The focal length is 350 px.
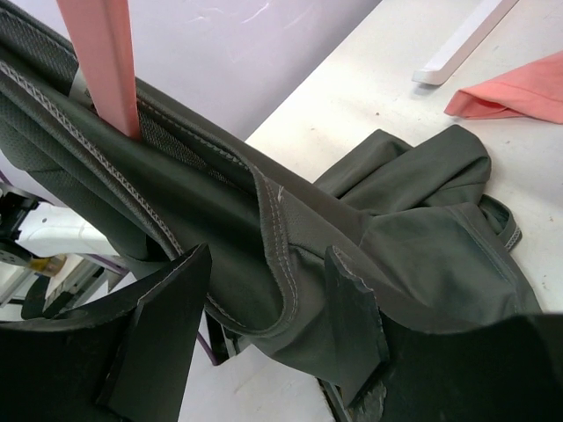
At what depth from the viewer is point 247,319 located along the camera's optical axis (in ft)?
0.58

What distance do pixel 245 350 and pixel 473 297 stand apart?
260mm

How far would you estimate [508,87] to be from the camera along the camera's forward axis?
0.33m

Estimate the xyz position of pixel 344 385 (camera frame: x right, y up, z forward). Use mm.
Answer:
(20, -54, 110)

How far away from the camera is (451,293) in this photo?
258mm

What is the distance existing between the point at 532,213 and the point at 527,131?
0.09m

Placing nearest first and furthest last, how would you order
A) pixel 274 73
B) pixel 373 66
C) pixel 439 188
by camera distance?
pixel 439 188 → pixel 373 66 → pixel 274 73

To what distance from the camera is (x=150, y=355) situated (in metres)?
0.09

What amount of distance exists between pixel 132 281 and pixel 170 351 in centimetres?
67.0

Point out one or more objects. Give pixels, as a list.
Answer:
- t-shirt [290,255]

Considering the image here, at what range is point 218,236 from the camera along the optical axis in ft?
0.56

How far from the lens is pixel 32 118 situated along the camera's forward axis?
133 millimetres

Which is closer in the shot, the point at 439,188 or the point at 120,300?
the point at 120,300

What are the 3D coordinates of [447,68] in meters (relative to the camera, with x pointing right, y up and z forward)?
(0.203, 0.182, 0.419)

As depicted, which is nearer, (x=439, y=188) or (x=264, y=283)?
(x=264, y=283)

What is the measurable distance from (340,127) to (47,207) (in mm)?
434

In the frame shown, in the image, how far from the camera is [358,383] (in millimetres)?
91

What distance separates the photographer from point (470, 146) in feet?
1.03
